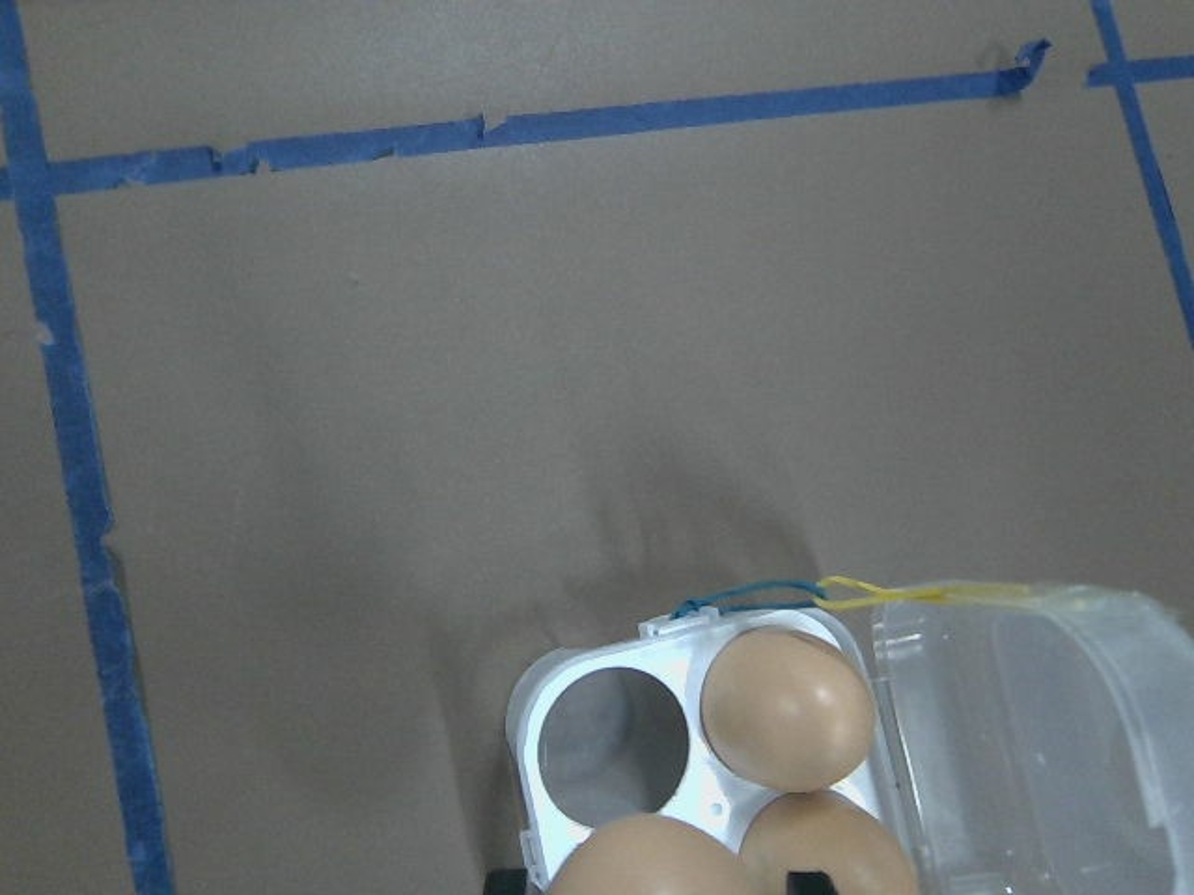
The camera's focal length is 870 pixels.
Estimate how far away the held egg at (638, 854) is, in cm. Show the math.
Physical span ≈ 3.2 cm
Edges: (571, 854), (735, 854)
Span in pixels = 735 − 571 = 164 px
Distance = focal length × physical span ÷ span in pixels = 870 × 3.2 ÷ 164 = 17.0 cm
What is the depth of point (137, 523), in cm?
23.7
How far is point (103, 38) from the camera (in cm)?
25.1
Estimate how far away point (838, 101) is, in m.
0.315
